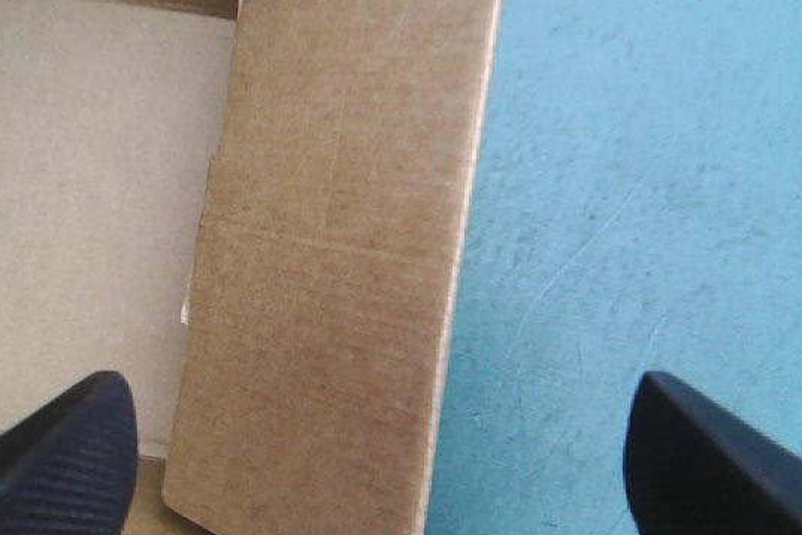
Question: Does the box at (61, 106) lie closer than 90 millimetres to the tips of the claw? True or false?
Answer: False

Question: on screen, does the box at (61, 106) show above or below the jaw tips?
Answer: Above

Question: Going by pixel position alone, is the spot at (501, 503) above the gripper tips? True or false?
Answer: False

